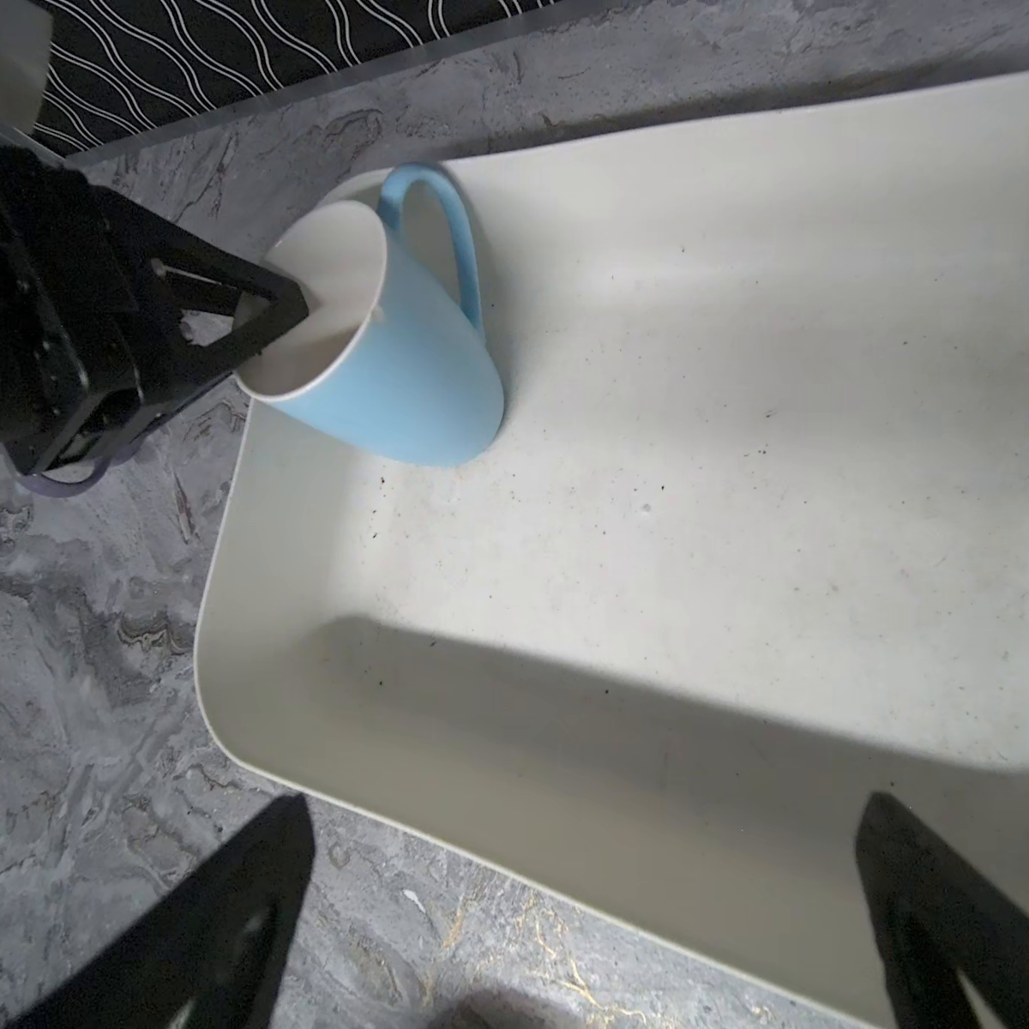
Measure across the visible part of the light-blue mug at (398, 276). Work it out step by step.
Real size ≈ 11.7 cm
Edge pixels: (357, 446), (426, 166)
Size in pixels = sqrt((426 - 357)^2 + (446 - 166)^2) = 288 px
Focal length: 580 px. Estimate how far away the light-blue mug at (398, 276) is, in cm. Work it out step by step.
Depth = focal length * real size / size in pixels = 580 * 11.7 / 288 = 23.6 cm
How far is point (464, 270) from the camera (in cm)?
27.5
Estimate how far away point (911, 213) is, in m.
0.23
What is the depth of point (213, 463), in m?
0.40
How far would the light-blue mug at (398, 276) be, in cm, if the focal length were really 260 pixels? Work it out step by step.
Depth = focal length * real size / size in pixels = 260 * 11.7 / 288 = 10.6 cm
